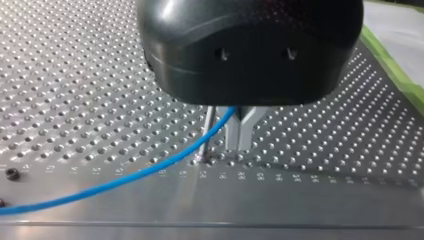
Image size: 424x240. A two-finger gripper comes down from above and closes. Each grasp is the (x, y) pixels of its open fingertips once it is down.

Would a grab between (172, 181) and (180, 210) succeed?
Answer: No

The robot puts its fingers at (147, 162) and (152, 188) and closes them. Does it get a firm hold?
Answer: Yes

